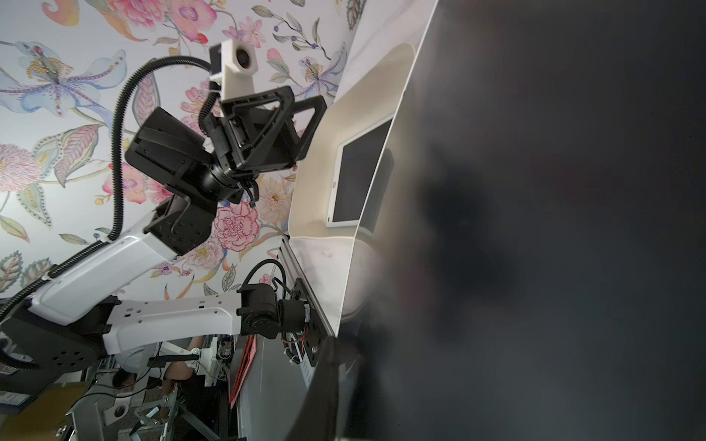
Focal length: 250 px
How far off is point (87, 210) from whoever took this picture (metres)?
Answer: roughly 0.595 metres
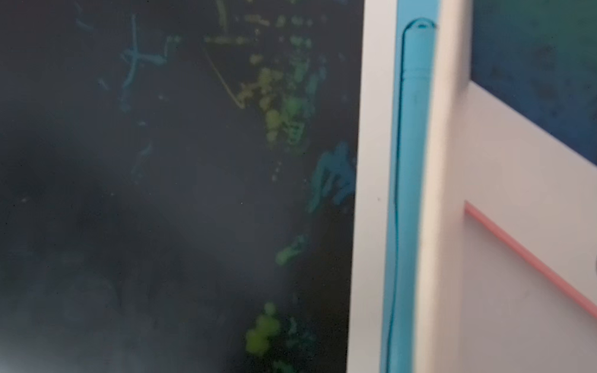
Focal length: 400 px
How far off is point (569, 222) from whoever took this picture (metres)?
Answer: roughly 0.102 metres
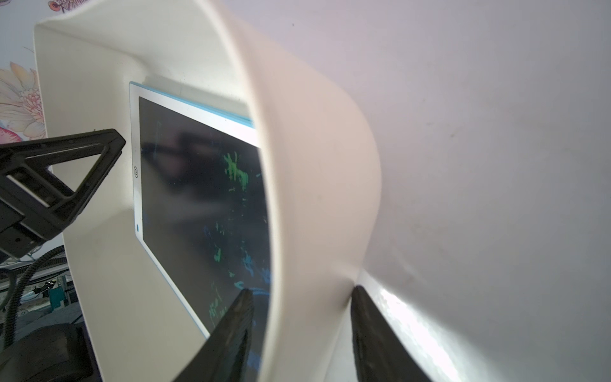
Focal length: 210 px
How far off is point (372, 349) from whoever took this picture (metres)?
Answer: roughly 0.071 metres
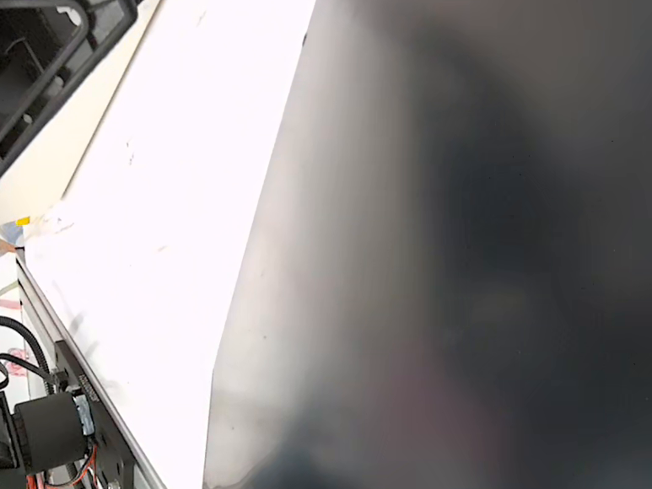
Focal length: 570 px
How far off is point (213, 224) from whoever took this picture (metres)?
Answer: roughly 0.277 metres
